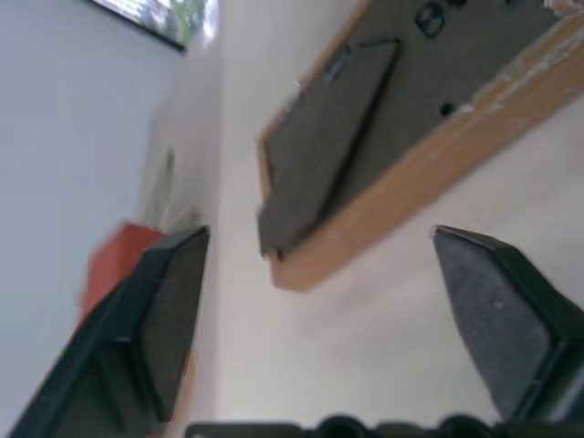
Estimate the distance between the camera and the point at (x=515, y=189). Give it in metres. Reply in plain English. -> The point at (x=515, y=189) appears at a camera distance of 0.122 meters.
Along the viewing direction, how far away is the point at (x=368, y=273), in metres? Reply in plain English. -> Along the camera's viewing axis, the point at (x=368, y=273) is 0.171 meters out.
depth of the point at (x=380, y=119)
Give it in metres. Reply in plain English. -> From the viewpoint of this photo, the point at (x=380, y=119) is 0.169 meters away.
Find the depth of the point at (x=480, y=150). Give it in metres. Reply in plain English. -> Seen from the camera, the point at (x=480, y=150) lies at a depth of 0.136 meters.
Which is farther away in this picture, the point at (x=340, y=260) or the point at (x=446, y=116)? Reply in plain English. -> Looking at the point at (x=340, y=260) and the point at (x=446, y=116), the one further back is the point at (x=340, y=260).
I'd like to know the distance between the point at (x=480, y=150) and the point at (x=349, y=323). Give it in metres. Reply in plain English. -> The distance of the point at (x=480, y=150) from the point at (x=349, y=323) is about 0.094 meters.
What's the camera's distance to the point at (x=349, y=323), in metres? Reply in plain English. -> From the lens, the point at (x=349, y=323) is about 0.171 meters away.
